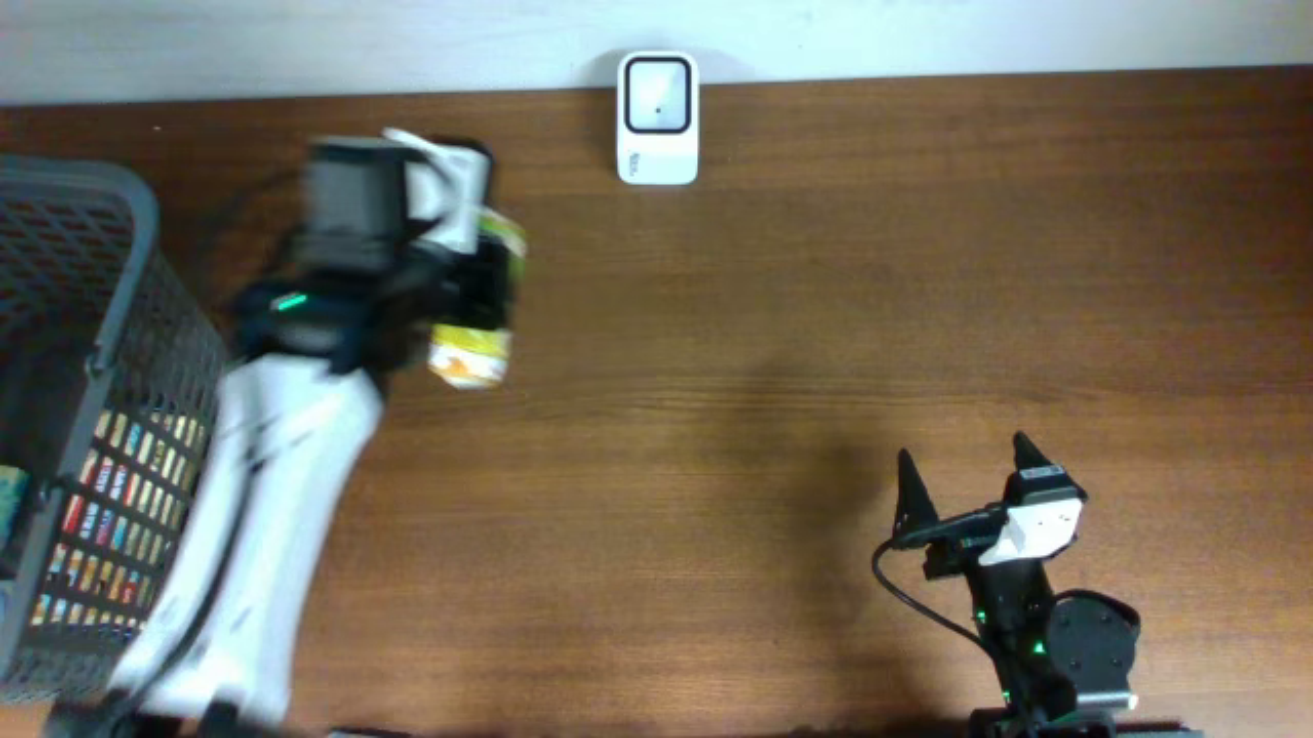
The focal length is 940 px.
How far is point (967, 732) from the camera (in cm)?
70.7
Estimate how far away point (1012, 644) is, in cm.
67.4
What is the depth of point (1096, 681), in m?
0.586
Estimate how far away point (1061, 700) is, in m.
0.606
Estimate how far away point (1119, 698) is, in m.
0.583
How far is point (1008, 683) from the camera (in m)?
0.673
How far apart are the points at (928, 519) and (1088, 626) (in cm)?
13.6
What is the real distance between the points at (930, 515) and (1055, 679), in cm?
14.2
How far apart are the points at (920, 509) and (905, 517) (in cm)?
4.8
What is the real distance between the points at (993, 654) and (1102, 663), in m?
0.107
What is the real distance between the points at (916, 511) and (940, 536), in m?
0.026
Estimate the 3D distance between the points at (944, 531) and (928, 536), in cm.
1.4
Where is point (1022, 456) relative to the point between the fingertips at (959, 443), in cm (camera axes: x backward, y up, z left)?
0.0, -1.0, -5.3
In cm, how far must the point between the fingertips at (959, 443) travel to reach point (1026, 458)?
5.4
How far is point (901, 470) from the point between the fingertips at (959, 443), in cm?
5.4
